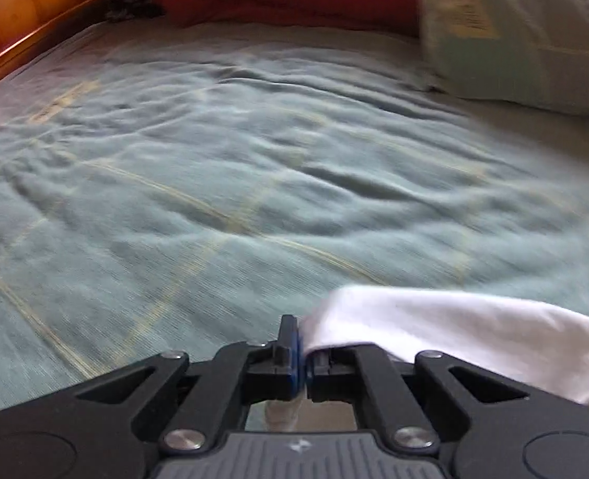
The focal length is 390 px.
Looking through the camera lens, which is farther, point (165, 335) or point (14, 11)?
point (14, 11)

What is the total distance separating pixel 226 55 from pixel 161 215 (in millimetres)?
321

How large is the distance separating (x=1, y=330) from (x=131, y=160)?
7.77 inches

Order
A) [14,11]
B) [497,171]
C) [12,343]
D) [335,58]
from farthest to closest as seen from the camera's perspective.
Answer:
[14,11] → [335,58] → [497,171] → [12,343]

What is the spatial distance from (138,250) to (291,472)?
0.24m

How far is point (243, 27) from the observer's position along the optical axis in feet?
1.89

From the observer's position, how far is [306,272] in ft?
0.82

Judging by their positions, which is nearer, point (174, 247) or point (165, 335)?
point (165, 335)

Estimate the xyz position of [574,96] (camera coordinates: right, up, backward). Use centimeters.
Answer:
(34.5, 17.5, -36.5)

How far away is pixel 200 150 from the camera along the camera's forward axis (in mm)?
346

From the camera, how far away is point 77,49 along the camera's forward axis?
0.62m

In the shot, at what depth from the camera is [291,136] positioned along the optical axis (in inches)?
13.92

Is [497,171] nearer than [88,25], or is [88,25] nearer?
[497,171]

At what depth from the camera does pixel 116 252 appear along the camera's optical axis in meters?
0.27

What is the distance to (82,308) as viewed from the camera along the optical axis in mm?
234

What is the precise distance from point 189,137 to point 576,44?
0.47 m

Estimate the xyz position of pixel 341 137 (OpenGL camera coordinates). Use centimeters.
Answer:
(4.3, 9.4, -35.1)

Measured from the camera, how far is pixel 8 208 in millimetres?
307

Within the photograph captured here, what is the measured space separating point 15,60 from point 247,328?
76.5 cm

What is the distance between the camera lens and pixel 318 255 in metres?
0.26

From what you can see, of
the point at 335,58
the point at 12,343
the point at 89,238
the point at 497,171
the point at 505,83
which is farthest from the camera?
the point at 335,58

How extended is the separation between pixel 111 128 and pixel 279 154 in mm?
206

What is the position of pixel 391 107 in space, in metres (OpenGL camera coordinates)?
(0.103, 0.140, -0.389)
